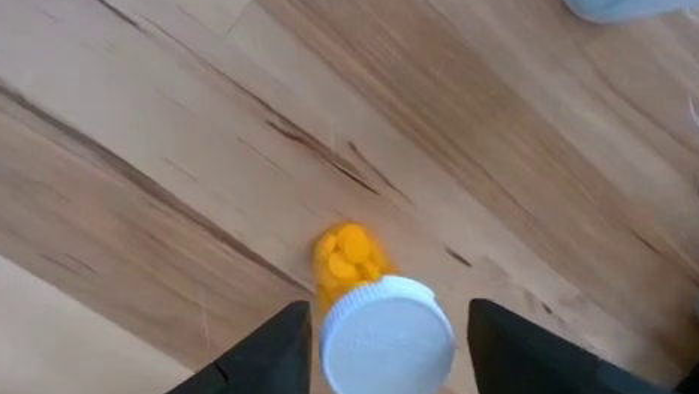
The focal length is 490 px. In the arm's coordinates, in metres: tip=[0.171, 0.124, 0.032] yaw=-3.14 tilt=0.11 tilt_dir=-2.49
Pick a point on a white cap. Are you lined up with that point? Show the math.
White cap: pixel (373, 325)
Spot straight below the gripper: (398, 318)
Gap right in the picture ~ -0.008 m
Gap up in the picture ~ 0.007 m
Picture right, in the arm's axes = (cos(yaw), sin(yaw)) = (cos(-3.14), sin(-3.14)) = (-1.000, -0.002)
Picture up, in the arm's axes = (-sin(yaw), cos(yaw)) = (0.002, -1.000)
Move = gap right * picture right + gap up * picture up = -0.008 * (-1.000, -0.002) + 0.007 * (0.002, -1.000) = (0.008, -0.007) m
Goal = tip + move = (0.171, 0.124) + (0.008, -0.007) = (0.179, 0.117) m
Distance to move = sqrt(0.008**2 + (-0.007)**2) = 0.011 m
Lined up (within 0.02 m)? 0.011 < 0.02, so yes
